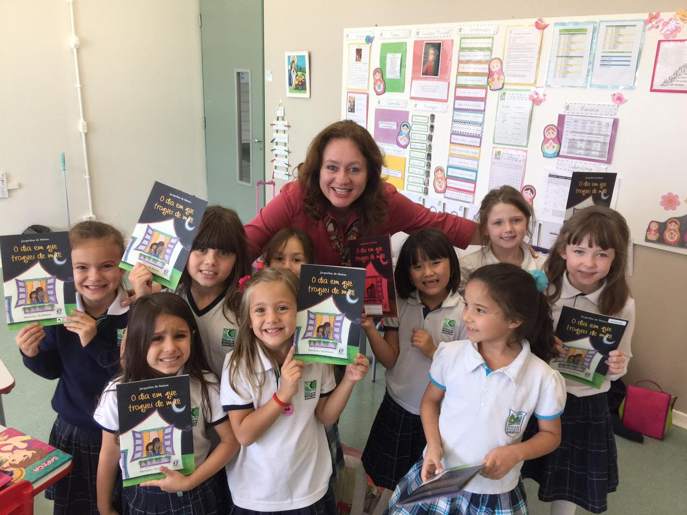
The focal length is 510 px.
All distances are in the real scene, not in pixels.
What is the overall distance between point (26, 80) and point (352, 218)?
368cm

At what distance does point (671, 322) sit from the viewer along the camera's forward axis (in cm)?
253

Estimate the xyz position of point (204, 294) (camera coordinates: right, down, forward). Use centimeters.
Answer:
(-42, 11, 154)

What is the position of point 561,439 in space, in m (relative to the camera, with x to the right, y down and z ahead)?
(0.64, 0.53, 1.50)

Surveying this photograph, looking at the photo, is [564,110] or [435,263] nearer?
[435,263]

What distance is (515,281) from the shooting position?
4.15 ft

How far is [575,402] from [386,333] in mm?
602

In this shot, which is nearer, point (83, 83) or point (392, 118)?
point (392, 118)

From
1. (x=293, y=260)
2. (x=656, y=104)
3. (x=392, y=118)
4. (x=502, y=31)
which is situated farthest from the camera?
(x=392, y=118)

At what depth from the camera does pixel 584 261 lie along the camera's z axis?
152cm

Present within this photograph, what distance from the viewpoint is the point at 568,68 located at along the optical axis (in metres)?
2.54

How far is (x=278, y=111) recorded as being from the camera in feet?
14.4

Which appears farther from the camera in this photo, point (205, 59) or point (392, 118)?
point (205, 59)

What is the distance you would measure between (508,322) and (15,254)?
1.22 metres

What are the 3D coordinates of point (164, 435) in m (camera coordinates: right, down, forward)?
(-0.40, 0.40, 1.16)

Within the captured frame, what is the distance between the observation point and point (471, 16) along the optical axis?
289 cm

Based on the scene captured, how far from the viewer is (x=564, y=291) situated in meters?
1.59

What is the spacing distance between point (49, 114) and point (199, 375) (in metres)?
3.96

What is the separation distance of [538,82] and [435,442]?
2076 millimetres

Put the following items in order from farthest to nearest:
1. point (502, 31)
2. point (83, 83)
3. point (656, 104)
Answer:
point (83, 83) > point (502, 31) > point (656, 104)

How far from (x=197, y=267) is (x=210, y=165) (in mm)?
4114

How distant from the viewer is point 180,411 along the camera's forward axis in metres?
1.16

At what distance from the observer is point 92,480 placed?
1515 mm
